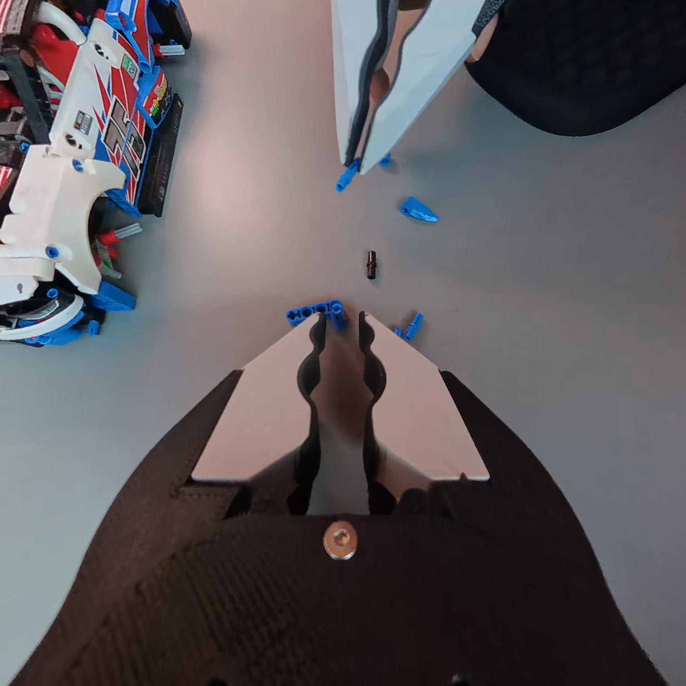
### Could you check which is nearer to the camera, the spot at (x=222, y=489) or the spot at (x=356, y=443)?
spot at (x=222, y=489)

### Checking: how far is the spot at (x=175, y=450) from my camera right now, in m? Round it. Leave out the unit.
0.07

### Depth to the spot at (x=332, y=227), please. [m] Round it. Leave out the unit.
0.18

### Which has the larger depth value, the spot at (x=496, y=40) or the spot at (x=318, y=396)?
spot at (x=496, y=40)

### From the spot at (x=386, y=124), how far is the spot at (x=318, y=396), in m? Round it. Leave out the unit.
0.13

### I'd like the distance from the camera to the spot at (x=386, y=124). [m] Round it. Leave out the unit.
0.13

